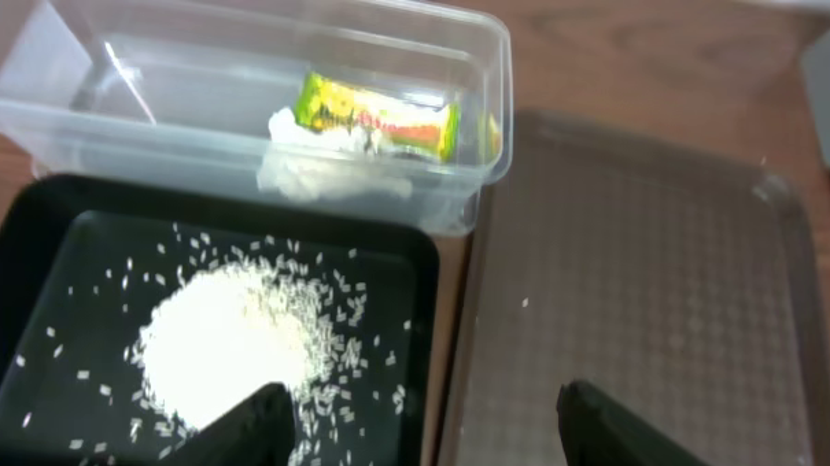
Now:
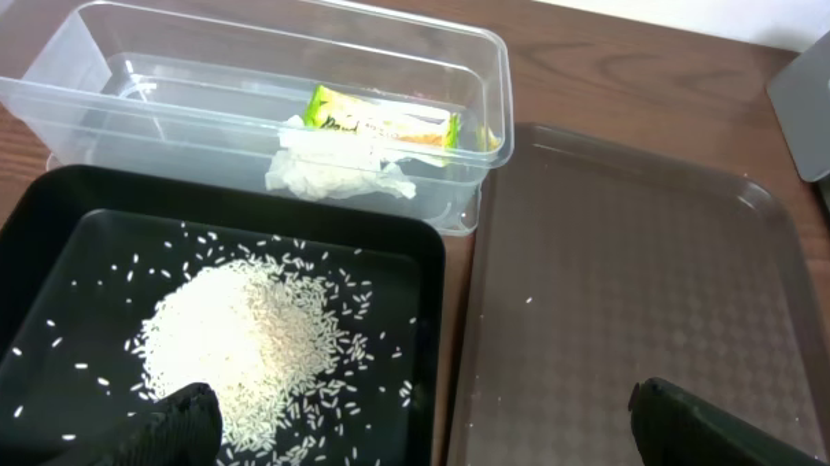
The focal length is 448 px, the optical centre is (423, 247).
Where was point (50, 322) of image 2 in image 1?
[50, 331]
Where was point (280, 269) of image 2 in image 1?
[274, 272]
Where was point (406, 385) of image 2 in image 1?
[399, 391]
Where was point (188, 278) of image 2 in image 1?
[183, 284]
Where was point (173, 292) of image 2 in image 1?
[168, 299]
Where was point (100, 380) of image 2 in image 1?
[103, 388]
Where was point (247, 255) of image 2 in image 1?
[241, 258]
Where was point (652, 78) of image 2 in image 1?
[672, 50]
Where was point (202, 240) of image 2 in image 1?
[195, 243]
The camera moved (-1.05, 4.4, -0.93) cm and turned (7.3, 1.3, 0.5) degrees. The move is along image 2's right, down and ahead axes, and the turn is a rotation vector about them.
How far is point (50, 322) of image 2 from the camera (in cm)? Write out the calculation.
Match in image 1: (50, 331)
Lens distortion: small
Without the rotation = (50, 331) rotated by (-7.3, -1.3, -0.5) degrees = (20, 398)
Parallax in y = 398 - 322 = 76 px
Pixels from centre = 398 - 247 = 151 px
Depth = (focal length * move down - pixels from centre * move ahead) / parallax = (448 * 4.4 - 151 * (-0.93)) / 76 = (1971.2 - (-140.43)) / 76 = 2111.63 / 76 = 27.8 cm
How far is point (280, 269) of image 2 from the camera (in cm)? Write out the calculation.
Match in image 1: (274, 272)
Lens distortion: small
Without the rotation = (274, 272) rotated by (-7.3, -1.3, -0.5) degrees = (261, 332)
Parallax in y = 332 - 269 = 63 px
Pixels from centre = 332 - 247 = 85 px
Depth = (focal length * move down - pixels from centre * move ahead) / parallax = (448 * 4.4 - 85 * (-0.93)) / 63 = (1971.2 - (-79.05)) / 63 = 2050.25 / 63 = 32.5 cm
